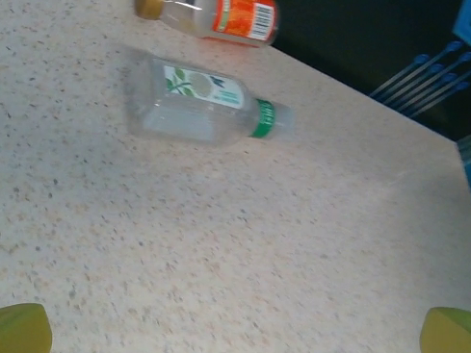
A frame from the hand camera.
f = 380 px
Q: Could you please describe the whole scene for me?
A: Two bottles lie on their sides on a pale, speckled surface, one with an orange and white label and the other clear with a leafy label and a green band near its neck. Beyond the edge of the surface is a dark area with some blue items at the right. Greenish-yellow tips, probably the gripper's fingers, show at the bottom corners.
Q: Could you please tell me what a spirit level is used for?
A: It is used to check whether a surface is level or upright.
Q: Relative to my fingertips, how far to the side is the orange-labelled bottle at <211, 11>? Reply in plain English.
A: Should be 26 mm left.
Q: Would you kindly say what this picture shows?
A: It shows two bottles lying on a light speckled surface, seen from a camera above a gripper.
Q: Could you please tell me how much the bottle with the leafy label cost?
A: I'm afraid its price can't be told from the photo.
